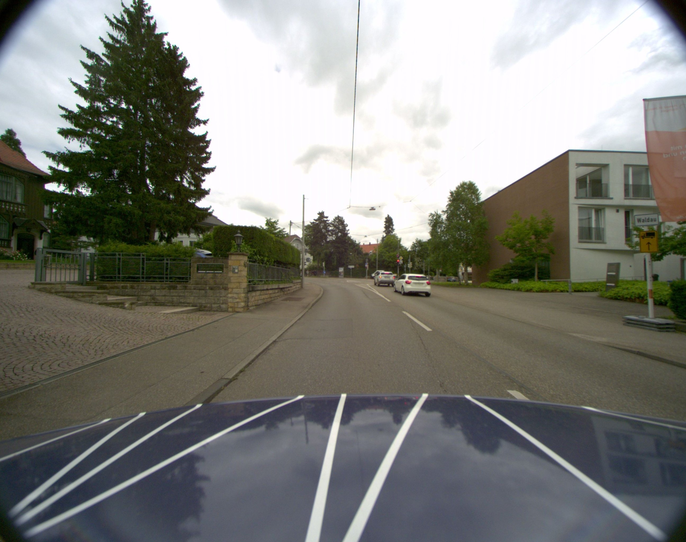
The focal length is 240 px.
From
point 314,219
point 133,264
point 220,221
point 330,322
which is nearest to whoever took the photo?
point 330,322

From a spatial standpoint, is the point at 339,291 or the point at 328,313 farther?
the point at 339,291

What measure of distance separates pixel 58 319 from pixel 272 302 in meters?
6.83

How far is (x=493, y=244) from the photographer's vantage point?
26392mm

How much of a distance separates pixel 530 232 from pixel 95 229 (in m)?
30.9

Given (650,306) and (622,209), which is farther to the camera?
(622,209)

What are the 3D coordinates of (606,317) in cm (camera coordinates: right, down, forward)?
(946, 158, 869)

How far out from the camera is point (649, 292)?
10230 millimetres

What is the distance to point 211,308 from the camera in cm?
852

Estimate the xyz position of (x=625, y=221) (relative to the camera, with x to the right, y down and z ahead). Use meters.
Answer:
(20.90, -3.91, 17.92)

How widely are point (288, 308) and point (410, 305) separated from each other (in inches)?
225

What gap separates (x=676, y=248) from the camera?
1283cm

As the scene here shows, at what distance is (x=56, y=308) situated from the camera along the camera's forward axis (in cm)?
646

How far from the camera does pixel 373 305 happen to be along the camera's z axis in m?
11.7

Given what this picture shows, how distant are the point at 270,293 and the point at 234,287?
2879mm

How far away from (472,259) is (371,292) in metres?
13.8

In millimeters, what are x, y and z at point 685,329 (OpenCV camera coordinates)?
(8667, 1420, 6129)

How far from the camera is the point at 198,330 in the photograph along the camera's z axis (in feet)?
21.4

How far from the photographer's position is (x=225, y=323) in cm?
738

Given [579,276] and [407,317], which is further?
[579,276]

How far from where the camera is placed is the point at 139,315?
7.41 metres

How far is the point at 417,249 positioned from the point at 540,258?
170ft

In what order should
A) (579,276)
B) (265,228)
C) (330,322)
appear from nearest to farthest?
(330,322) < (579,276) < (265,228)
